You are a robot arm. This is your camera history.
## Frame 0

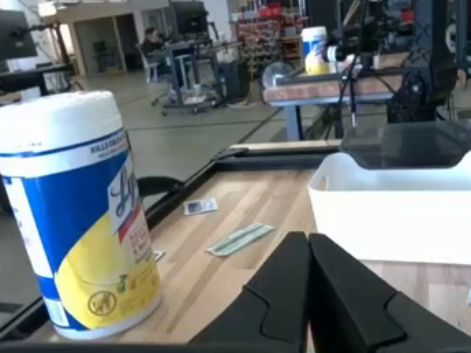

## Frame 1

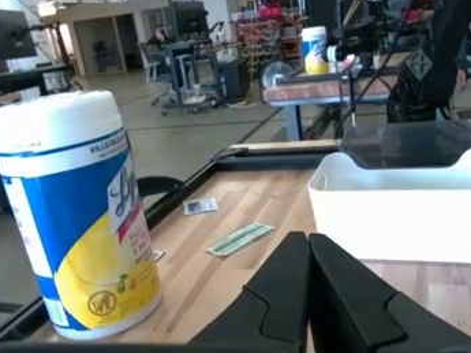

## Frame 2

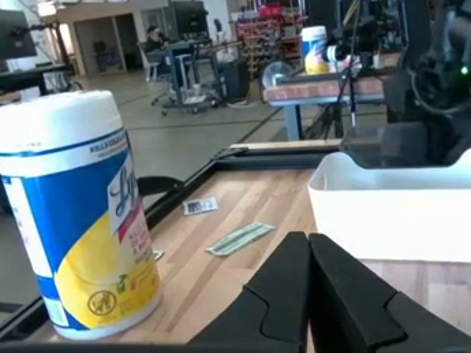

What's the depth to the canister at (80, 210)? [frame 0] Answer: Roughly 35.5 cm from the viewpoint.
